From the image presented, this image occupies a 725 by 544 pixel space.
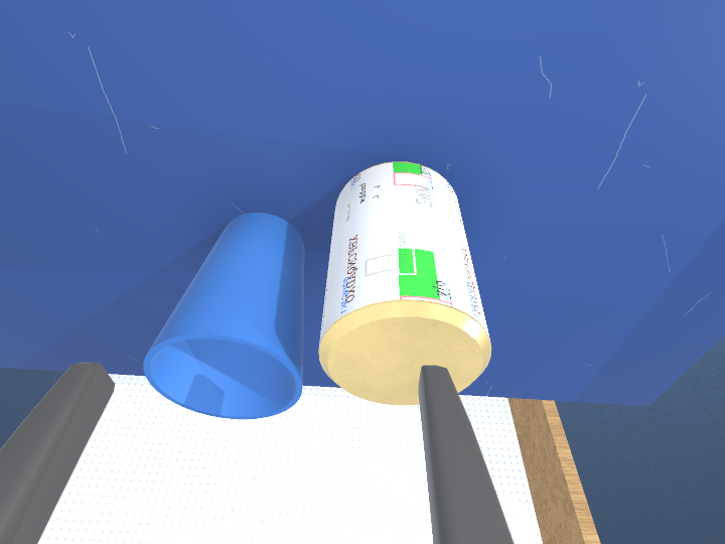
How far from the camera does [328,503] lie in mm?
646

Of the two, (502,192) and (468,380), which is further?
(502,192)

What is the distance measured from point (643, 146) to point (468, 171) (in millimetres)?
91

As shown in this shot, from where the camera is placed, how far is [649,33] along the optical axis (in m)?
0.192

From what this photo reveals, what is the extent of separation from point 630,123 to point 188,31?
0.220 m

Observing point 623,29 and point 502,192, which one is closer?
point 623,29

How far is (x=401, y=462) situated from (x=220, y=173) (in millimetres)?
596

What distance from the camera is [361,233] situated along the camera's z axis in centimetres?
19.9

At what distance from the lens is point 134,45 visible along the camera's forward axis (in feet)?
0.658

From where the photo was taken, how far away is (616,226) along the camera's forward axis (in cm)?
26.6

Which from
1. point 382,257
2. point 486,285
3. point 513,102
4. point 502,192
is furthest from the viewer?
point 486,285

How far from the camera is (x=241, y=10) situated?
7.46 inches

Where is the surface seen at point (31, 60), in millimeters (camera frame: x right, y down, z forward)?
(-158, -101, 206)

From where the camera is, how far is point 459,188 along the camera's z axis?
0.250m

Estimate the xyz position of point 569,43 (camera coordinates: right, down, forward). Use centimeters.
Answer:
(9.4, -10.3, 19.6)

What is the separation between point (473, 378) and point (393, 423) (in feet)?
1.949

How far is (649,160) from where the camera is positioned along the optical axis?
0.771ft
